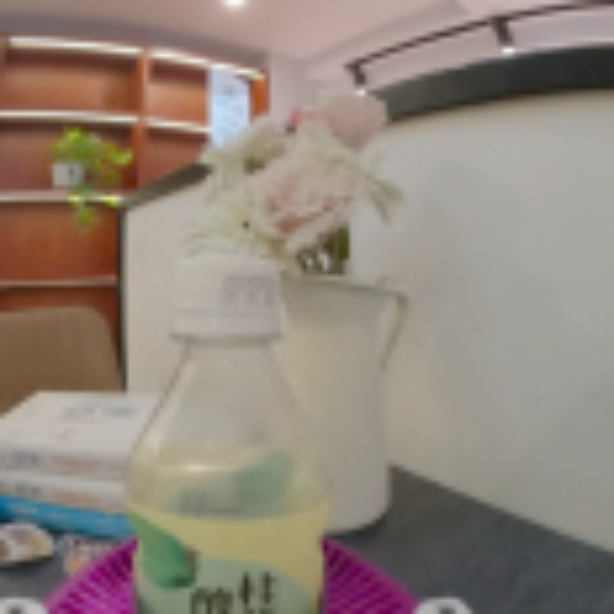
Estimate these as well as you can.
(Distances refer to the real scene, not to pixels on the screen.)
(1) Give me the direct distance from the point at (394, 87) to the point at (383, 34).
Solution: I get 2.359m.
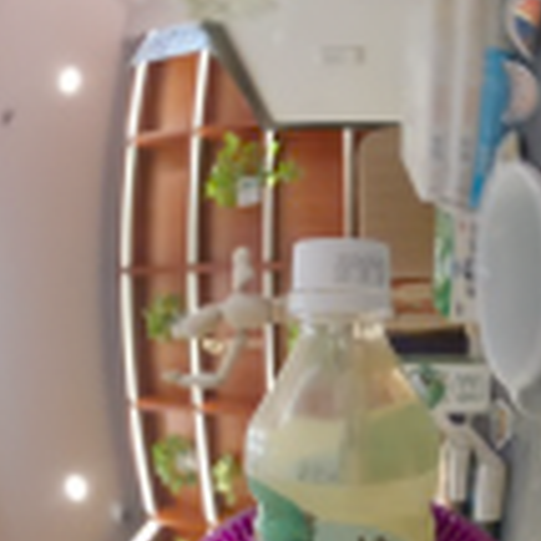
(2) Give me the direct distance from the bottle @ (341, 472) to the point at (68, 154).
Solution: I get 2.522m.
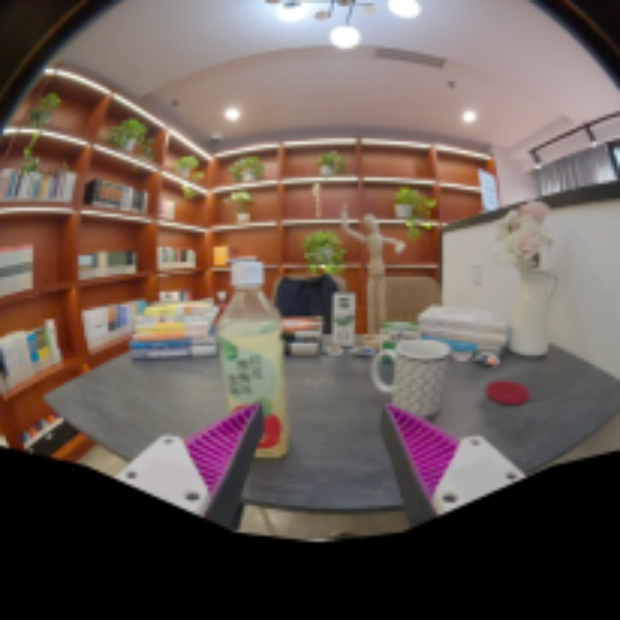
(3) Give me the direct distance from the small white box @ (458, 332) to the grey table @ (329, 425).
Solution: I get 0.399m.
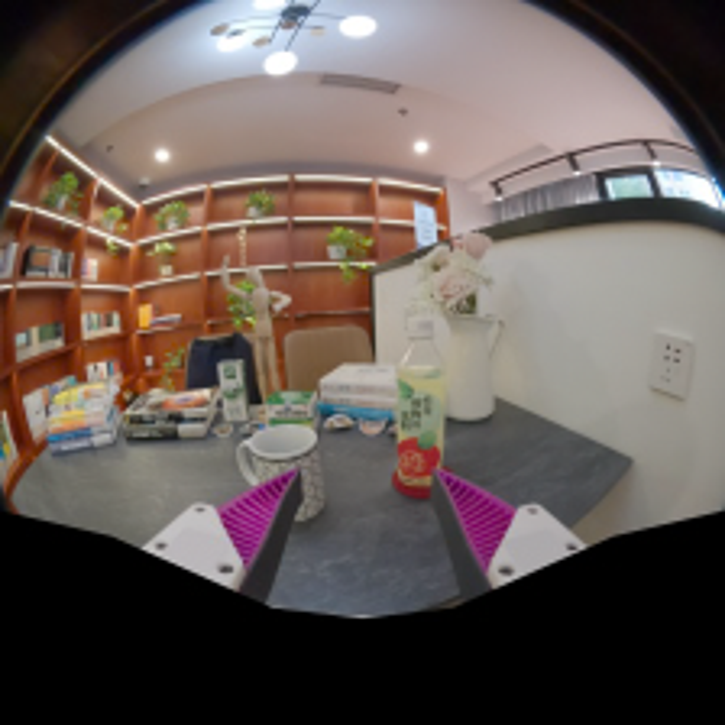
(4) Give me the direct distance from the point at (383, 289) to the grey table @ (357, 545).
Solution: I get 1.226m.
